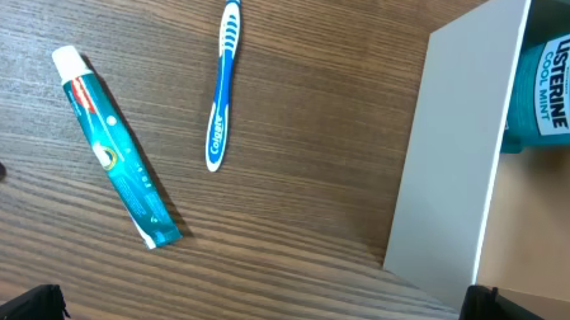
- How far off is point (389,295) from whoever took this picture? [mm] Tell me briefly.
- 315mm, roughly.
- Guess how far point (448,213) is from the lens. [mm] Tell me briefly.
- Maybe 246mm.
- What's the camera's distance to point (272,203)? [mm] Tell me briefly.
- It's 298mm away.
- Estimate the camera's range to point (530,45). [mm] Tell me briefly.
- Roughly 283mm.
